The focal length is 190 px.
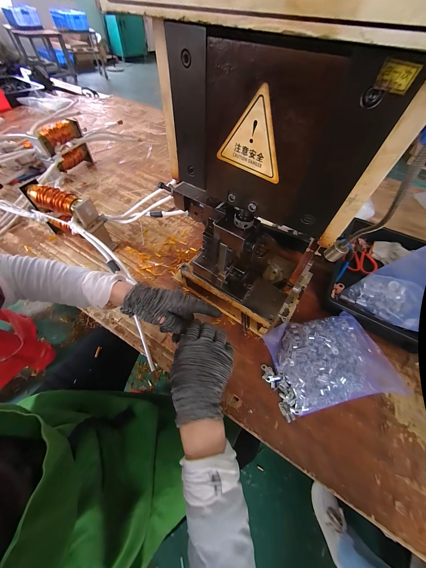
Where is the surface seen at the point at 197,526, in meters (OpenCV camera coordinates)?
(-0.016, 0.248, 0.196)

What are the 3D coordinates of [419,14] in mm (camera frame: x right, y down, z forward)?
(96, -125, 89)

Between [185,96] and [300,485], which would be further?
[300,485]

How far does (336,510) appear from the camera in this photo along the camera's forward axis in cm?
72.3

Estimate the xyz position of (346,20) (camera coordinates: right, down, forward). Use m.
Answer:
(0.070, -0.139, 0.101)

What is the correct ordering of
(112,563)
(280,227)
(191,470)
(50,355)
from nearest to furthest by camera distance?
(191,470) < (112,563) < (280,227) < (50,355)

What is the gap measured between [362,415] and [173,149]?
1.851 feet

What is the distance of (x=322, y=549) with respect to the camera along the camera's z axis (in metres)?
0.71

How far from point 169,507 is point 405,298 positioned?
678 millimetres

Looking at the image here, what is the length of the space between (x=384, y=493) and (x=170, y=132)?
63.0 cm

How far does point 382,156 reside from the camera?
14.8 cm

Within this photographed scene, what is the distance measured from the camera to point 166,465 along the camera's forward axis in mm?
438

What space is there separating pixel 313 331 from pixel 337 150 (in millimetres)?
355

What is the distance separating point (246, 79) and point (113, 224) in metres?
0.60

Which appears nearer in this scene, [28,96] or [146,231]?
[146,231]

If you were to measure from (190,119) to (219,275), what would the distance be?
335 millimetres

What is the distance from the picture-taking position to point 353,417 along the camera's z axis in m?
0.37

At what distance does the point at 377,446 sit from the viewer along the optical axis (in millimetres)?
345

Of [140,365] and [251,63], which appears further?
[140,365]

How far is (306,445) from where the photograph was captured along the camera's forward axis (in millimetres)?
342

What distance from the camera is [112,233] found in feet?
2.03

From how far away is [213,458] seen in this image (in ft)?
0.72

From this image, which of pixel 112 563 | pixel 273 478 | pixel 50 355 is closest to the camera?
pixel 112 563
